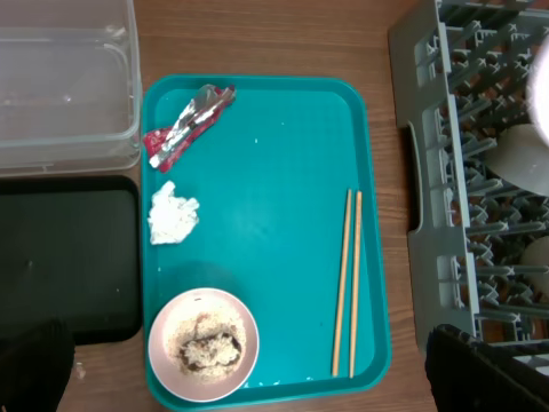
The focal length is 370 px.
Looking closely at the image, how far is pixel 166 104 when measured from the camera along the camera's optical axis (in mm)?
480

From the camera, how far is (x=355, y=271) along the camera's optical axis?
498 millimetres

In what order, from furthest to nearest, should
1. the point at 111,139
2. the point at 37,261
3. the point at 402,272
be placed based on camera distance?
the point at 402,272, the point at 37,261, the point at 111,139

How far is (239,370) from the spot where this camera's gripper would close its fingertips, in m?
0.355

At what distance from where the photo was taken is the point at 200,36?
0.511m

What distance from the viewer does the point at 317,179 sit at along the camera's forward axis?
511mm

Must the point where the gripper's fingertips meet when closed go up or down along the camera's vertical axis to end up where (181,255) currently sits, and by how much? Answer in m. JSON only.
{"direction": "down", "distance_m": 0.028}

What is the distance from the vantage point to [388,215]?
1.734 feet

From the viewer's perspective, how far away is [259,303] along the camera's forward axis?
467mm

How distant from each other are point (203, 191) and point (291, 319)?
0.649 feet

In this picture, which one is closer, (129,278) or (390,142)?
(129,278)

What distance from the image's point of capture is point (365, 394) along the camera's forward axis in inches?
18.91

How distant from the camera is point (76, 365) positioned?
411 millimetres

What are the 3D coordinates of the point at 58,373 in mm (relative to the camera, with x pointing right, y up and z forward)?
(-52, -41, 86)

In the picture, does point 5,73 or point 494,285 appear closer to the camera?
point 5,73

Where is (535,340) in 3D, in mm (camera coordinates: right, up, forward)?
(357, -184, 526)

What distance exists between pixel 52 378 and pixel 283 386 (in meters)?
0.419

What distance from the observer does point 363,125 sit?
52.5cm

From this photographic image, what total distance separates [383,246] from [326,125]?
0.608 ft

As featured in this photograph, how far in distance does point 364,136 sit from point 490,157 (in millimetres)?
163

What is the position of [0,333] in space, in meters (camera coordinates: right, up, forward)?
(-0.309, -0.144, 0.396)

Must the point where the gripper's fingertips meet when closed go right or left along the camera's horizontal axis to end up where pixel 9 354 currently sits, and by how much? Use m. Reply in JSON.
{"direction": "left", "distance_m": 0.045}

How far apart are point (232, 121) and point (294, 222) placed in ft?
0.517

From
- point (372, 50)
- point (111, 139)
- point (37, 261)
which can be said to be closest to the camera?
point (111, 139)

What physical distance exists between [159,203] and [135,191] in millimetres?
45

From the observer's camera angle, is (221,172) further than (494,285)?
No

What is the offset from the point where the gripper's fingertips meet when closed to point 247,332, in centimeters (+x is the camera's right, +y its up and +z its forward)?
(-2.4, -11.1, 33.0)
